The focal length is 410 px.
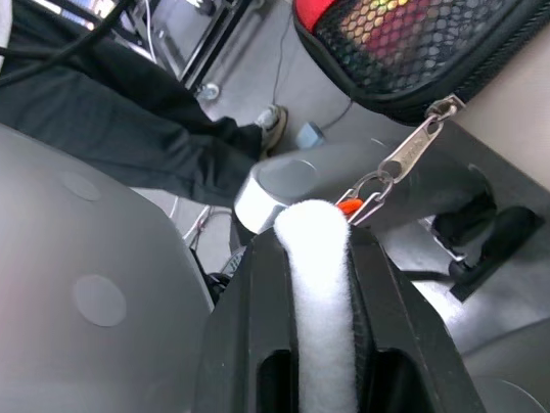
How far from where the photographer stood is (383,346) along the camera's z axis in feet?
0.197

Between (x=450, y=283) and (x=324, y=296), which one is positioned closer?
(x=324, y=296)

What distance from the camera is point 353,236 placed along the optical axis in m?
0.082

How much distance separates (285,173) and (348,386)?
338 millimetres

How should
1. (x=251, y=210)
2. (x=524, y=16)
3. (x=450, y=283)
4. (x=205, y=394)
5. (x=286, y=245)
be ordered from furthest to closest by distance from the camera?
(x=450, y=283), (x=251, y=210), (x=524, y=16), (x=286, y=245), (x=205, y=394)

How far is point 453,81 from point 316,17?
9.2 centimetres

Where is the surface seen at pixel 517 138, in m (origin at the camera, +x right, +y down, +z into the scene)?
(0.088, -0.025, 0.147)

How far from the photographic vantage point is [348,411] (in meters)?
0.065

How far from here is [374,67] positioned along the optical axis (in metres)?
0.184

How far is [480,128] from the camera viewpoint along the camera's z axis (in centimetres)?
15.5

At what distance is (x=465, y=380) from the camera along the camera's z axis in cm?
5.9

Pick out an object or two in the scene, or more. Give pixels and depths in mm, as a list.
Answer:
- white ball charm [317, 293]: 71 mm

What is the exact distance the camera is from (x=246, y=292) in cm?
7.0

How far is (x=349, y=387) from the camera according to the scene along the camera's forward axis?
0.213 feet

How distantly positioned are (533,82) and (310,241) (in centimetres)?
12.1

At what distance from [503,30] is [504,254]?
81.6 centimetres

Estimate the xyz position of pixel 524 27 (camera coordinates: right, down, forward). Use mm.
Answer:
(88, -63, 141)

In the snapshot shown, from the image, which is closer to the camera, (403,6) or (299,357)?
(299,357)
